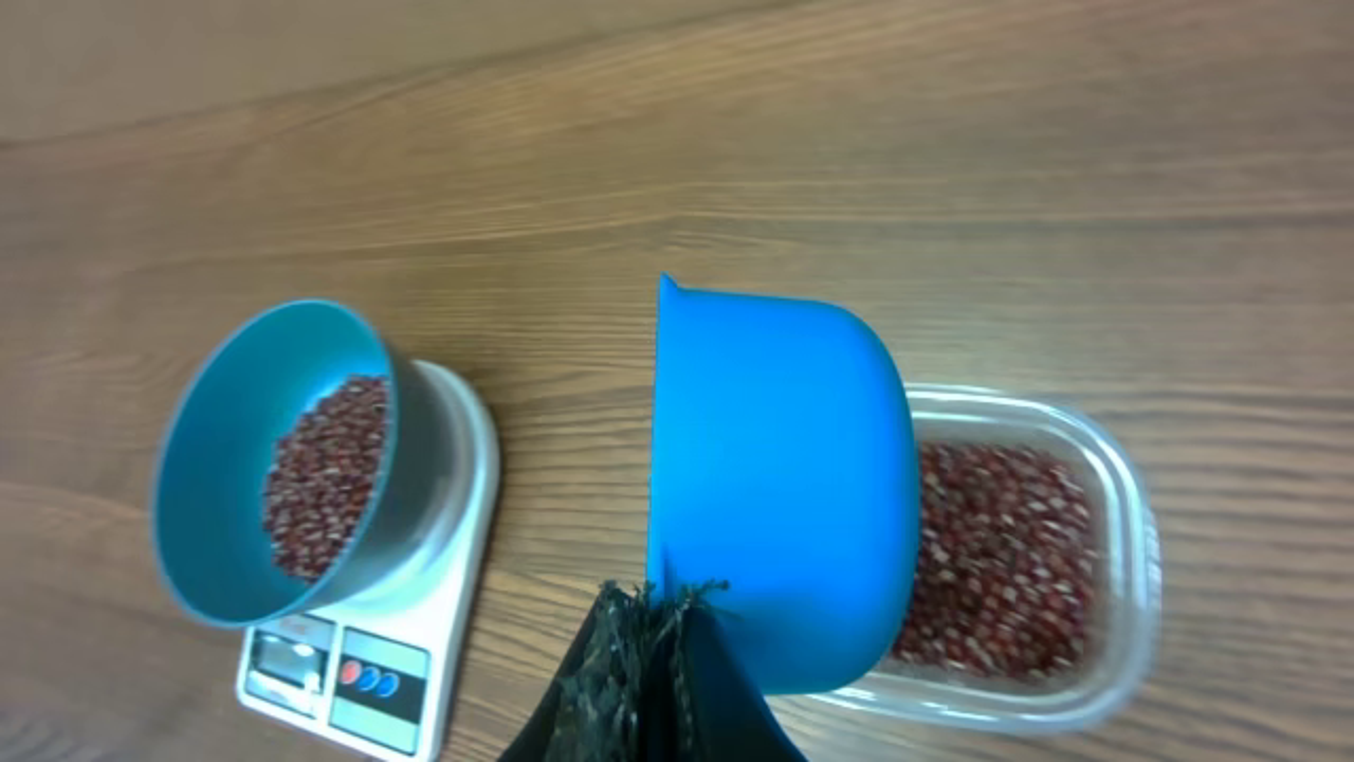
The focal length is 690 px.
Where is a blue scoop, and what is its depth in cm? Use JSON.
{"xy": [783, 500], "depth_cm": 10.7}
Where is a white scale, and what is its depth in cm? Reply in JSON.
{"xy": [350, 663], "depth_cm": 39.1}
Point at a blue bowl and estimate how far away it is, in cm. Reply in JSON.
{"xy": [307, 341], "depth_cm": 40.0}
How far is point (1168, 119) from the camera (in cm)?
33.3
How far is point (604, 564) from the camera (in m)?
0.373
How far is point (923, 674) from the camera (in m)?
0.264
